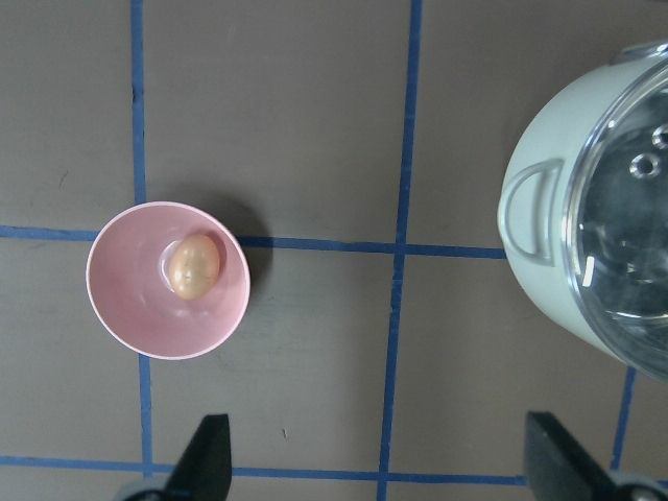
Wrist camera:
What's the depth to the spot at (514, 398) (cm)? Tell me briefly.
The spot at (514, 398) lies at roughly 48.2 cm from the camera.
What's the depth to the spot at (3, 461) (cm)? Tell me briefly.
The spot at (3, 461) lies at roughly 48.8 cm from the camera.
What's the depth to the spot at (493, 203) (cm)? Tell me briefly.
The spot at (493, 203) lies at roughly 44.6 cm from the camera.
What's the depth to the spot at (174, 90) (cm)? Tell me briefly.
The spot at (174, 90) lies at roughly 42.5 cm from the camera.
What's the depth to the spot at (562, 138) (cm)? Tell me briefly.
The spot at (562, 138) lies at roughly 32.9 cm from the camera.
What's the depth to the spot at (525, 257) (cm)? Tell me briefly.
The spot at (525, 257) lies at roughly 33.7 cm from the camera.
